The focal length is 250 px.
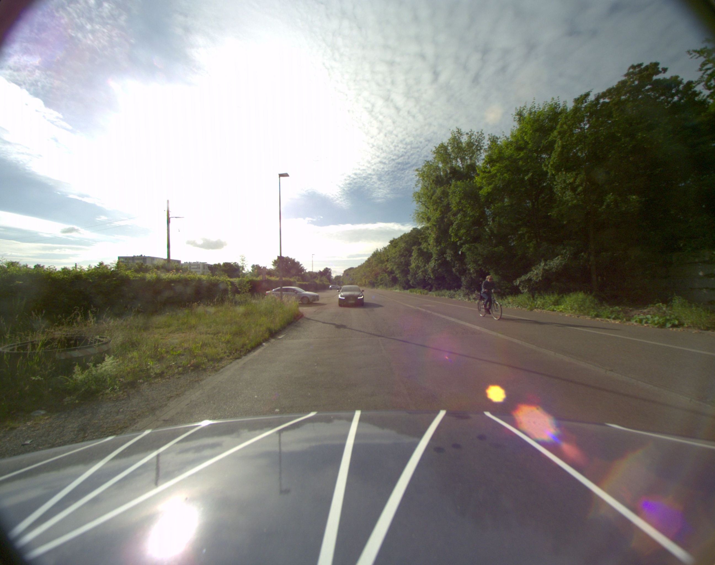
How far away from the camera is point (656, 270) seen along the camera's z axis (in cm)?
1292

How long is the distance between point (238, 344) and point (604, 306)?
11716 mm

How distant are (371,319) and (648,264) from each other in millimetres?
15675

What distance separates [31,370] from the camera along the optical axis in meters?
3.42

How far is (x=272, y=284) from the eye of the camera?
29.2 meters

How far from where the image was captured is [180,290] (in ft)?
44.6

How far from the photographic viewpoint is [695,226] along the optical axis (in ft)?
37.9

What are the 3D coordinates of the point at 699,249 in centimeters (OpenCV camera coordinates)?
(1491, -157, 1099)

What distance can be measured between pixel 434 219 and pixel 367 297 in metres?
9.26

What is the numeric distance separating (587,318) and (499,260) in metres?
8.52

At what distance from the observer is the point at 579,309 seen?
356 inches

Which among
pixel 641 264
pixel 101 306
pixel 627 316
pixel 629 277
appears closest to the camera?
pixel 627 316

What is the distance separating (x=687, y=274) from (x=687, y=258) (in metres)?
0.68

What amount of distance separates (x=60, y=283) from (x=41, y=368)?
7.03 m

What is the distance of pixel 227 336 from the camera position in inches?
289

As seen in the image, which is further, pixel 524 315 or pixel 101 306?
pixel 101 306

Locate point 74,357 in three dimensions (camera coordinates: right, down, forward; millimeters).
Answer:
(-4465, 1128, 3942)

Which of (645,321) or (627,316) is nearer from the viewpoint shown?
(645,321)

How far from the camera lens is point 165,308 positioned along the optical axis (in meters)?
12.6

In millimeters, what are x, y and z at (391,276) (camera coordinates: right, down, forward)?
(7330, -1955, 57161)

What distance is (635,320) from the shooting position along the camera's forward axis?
255 inches

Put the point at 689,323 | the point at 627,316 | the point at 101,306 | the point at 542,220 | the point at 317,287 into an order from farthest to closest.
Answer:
1. the point at 317,287
2. the point at 542,220
3. the point at 101,306
4. the point at 627,316
5. the point at 689,323

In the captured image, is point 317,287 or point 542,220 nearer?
point 542,220
